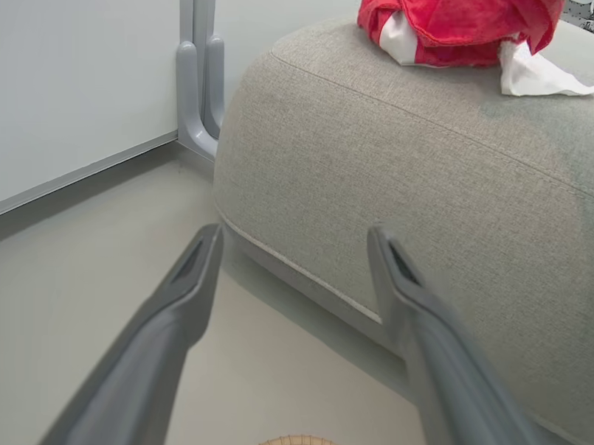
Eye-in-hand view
(1) camera to the metal post at pixel (196, 75) distance pls
Solution: Approximately 610 mm.
(2) Is the separation between the grey seat at pixel (476, 208) and the camera under 100 mm? True or false?
Solution: false
(3) Is pixel (291, 159) nearer than 900 mm to the camera or not? True or false?
Solution: true
(4) How far does pixel (11, 355) lie from the point of view of this shot?
Solution: The depth is 388 mm.
(5) what's the real distance the grey seat at pixel (476, 208) to the metal post at pixel (196, 75)
Solution: Roughly 510 mm in a straight line.
(6) What's the camera depth reading for pixel (311, 216)?
Solution: About 374 mm from the camera.
(7) Who's closer to the camera, pixel (116, 314) or pixel (454, 233)?
Solution: Pixel (454, 233) is nearer the lens.
